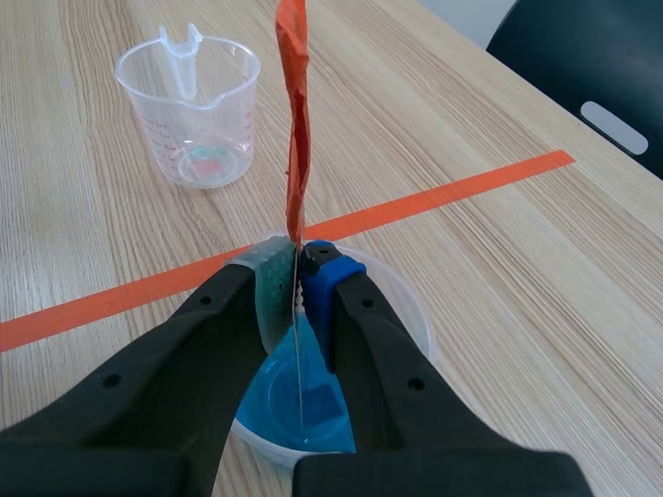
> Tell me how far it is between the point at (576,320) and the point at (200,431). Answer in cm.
About 28.0cm, straight-line.
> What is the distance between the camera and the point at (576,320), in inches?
Maybe 11.0in.
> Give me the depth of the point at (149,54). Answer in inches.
It's roughly 11.3in from the lens.
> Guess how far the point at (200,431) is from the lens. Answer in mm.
I'd say 79mm.
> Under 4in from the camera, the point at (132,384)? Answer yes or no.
yes
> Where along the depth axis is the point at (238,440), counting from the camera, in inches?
8.4in from the camera.
